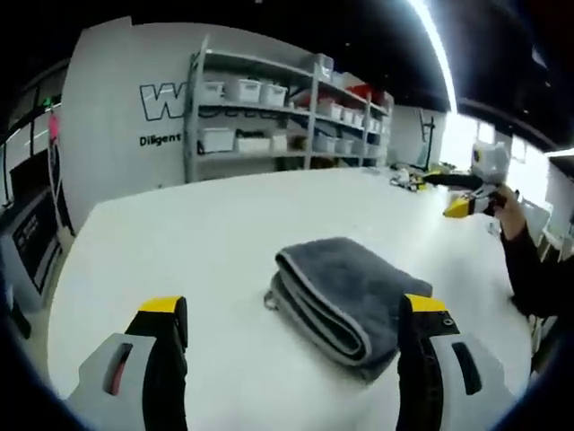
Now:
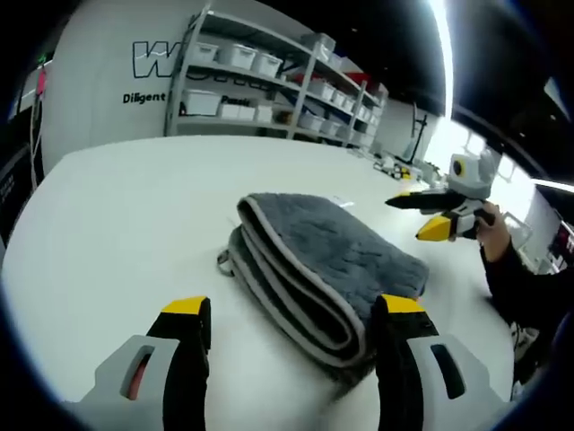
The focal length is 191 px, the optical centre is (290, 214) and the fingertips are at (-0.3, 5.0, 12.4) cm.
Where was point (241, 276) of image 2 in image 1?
[283, 309]
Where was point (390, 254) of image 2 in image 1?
[397, 280]
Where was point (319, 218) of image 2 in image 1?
[338, 259]
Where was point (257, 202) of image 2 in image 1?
[290, 255]
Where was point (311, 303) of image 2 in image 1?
[335, 325]
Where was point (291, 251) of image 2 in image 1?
[317, 290]
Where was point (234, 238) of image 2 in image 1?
[275, 282]
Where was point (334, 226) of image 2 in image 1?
[350, 264]
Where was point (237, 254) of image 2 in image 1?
[278, 294]
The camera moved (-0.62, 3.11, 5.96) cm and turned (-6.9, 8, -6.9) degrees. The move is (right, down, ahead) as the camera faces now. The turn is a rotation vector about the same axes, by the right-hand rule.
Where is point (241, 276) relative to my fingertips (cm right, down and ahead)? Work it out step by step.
Match in image 1: (283, 309)
Lens distortion: small
With the camera's turn undone = (283, 309) rotated by (6.9, -8, 6.9) degrees = (247, 280)
Parallax in x = 247 - 241 = 6 px, too small to triangulate
Depth by eye ≈ 17.0 cm
Right of the camera ≈ -4.6 cm
Down from the camera ≈ 5.8 cm
Offset = (right, down, depth) - fingertips = (-4.6, 5.8, 17.0) - (-0.3, 5.0, 12.4) = (-4.3, 0.8, 4.6) cm
Between the fingers? no
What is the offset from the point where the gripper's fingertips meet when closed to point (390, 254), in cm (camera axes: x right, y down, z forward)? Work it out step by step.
Match in image 1: (397, 280)
Lens distortion: too large to triangulate
Depth by eye ≈ 17.1 cm
Right of the camera ≈ 10.2 cm
Down from the camera ≈ 4.0 cm
Offset = (right, down, depth) - fingertips = (10.2, 4.0, 17.1) - (-0.3, 5.0, 12.4) = (10.5, -1.0, 4.7) cm
Between the fingers? no
